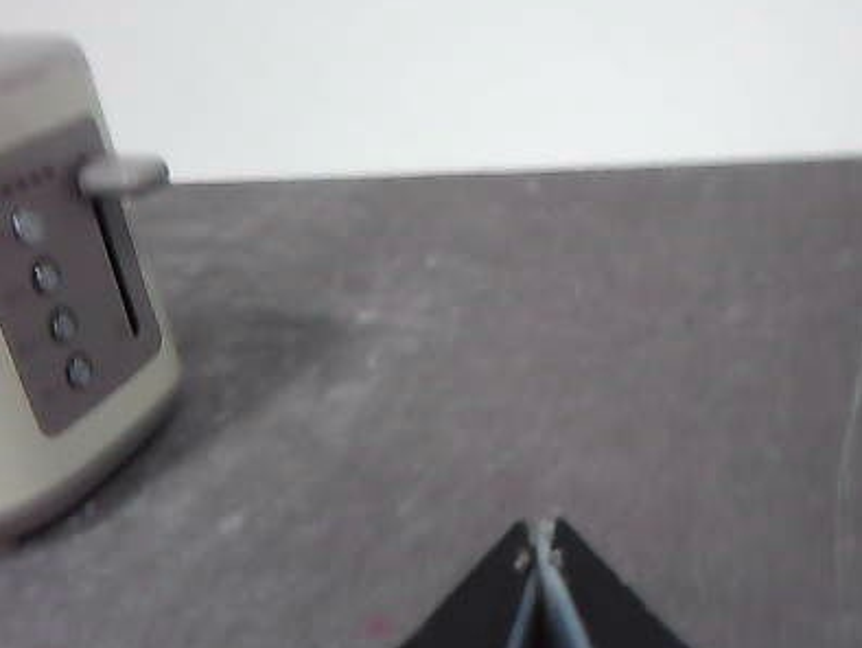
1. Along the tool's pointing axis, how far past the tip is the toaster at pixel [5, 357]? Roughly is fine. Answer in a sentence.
The toaster at pixel [5, 357] lies ahead of the gripper tips, along the gripper axis, by 23 cm.
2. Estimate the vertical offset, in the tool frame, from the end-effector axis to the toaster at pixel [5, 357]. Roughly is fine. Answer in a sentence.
In the gripper's frame, the vertical correction needed to align with the toaster at pixel [5, 357] is 6 cm down.
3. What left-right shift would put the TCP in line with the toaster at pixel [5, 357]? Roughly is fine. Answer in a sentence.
Taken left-right from the claw, the toaster at pixel [5, 357] is located 20 cm to the left.
